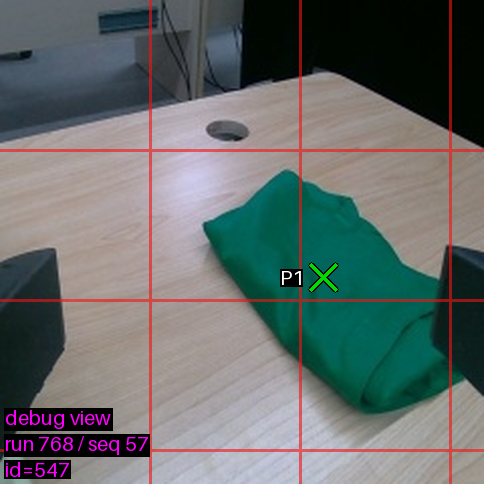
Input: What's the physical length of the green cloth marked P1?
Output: 18.4 centimetres.
